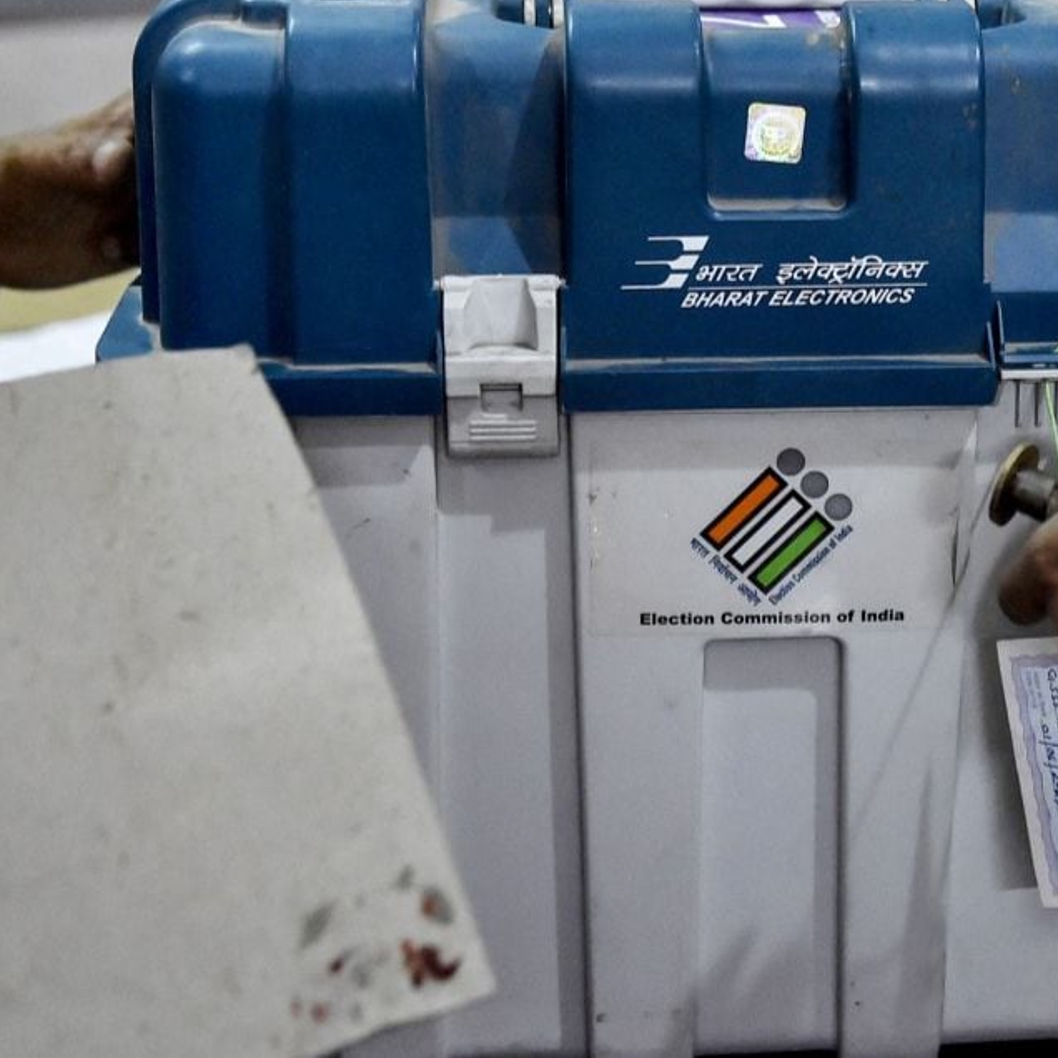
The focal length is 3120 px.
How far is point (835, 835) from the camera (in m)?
1.223
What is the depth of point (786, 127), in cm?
114.7
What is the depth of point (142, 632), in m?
1.045
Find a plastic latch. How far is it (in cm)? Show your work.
Location: (501, 365)
Endpoints: (494, 275), (504, 454)
Span in pixels = sqrt((504 - 494)^2 + (454 - 275)^2) = 179 px
True span ≈ 6.6 cm
Distance = focal length * true span / span in pixels = 3120 * 6.6 / 179 = 115.0 cm
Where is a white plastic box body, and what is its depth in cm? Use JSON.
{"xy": [784, 737], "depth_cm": 120.9}
